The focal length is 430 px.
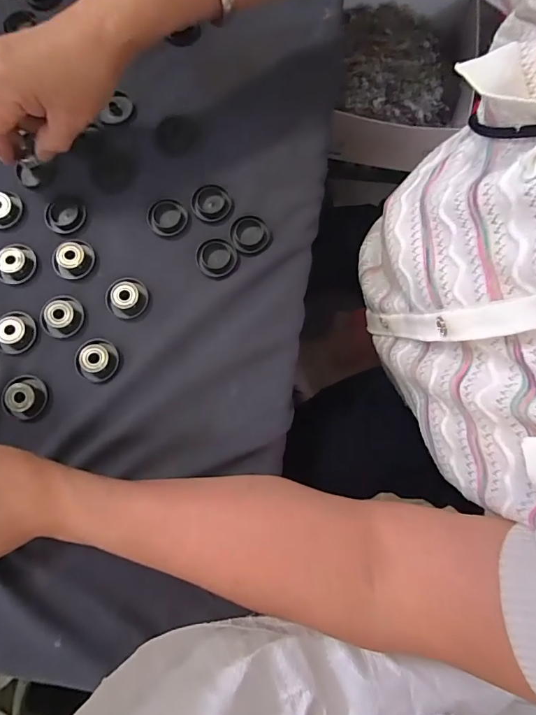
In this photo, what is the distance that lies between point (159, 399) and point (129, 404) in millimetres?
23

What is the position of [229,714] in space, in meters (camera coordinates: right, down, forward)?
(-0.023, 0.206, 0.251)

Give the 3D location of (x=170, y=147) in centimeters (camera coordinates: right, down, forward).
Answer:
(-8.6, -18.3, 36.0)

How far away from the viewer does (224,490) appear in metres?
0.290

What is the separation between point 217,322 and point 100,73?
18.9 cm

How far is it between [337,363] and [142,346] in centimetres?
57.2

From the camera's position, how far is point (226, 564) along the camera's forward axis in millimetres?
265

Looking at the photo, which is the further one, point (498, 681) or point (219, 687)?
point (219, 687)

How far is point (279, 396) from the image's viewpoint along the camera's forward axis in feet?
1.106

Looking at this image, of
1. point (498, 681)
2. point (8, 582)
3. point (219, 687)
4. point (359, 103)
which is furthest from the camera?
point (359, 103)

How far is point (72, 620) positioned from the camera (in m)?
0.292

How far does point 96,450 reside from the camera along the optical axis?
0.311 metres

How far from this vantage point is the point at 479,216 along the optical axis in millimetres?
238

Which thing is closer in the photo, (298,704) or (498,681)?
(498,681)

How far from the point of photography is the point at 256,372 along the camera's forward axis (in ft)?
1.108

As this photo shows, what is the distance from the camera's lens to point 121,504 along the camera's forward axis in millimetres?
273

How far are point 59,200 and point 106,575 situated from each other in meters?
0.300

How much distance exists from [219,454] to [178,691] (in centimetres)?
14.1

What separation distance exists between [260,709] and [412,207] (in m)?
0.331

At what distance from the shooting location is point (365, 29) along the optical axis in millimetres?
813

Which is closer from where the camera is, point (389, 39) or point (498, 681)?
point (498, 681)

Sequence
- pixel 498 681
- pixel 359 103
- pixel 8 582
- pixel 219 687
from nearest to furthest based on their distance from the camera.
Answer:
1. pixel 498 681
2. pixel 219 687
3. pixel 8 582
4. pixel 359 103

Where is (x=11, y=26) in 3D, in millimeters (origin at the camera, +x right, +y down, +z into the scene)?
(-237, -306, 370)
